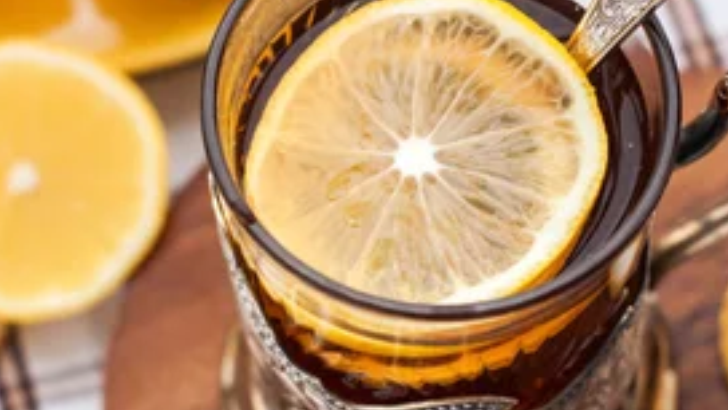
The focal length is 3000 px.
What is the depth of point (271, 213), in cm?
47.4
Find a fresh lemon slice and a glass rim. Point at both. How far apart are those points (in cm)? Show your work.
Fresh lemon slice: at (429, 151), depth ≈ 47.7 cm
Glass rim: at (437, 309), depth ≈ 45.5 cm
Offset in the image plane ≈ 2.5 cm
Depth offset = 47.7 - 45.5 = 2.2 cm
Total distance = √(offset in the image plane² + depth offset²) = √(2.5² + 2.2²) = 3.3 cm
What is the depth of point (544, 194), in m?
0.47
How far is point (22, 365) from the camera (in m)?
0.60
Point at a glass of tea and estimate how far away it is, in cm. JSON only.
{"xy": [424, 226], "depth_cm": 47.5}
